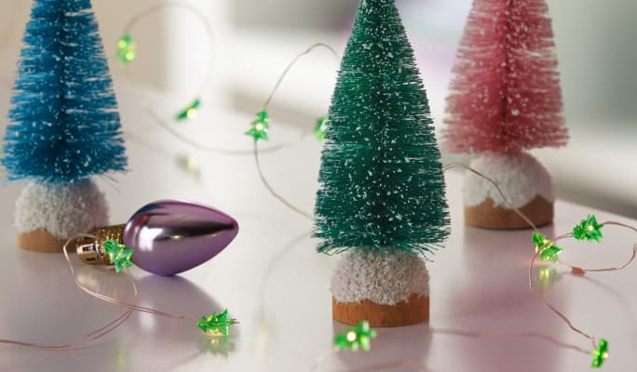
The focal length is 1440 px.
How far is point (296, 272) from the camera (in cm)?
51.8
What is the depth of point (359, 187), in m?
0.452
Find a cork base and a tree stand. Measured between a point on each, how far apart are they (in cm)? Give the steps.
Cork base: pixel (383, 312), depth ~ 45.8 cm
Tree stand: pixel (381, 289), depth ~ 45.4 cm
Gap in the image plane ~ 0.7 cm
Depth gap = 45.8 - 45.4 = 0.4 cm
Straight-line distance = sqrt(gap in the image plane**2 + depth gap**2) = sqrt(0.7**2 + 0.4**2) = 0.8 cm
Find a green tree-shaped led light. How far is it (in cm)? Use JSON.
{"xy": [216, 324], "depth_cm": 45.6}
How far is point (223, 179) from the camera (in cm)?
65.6
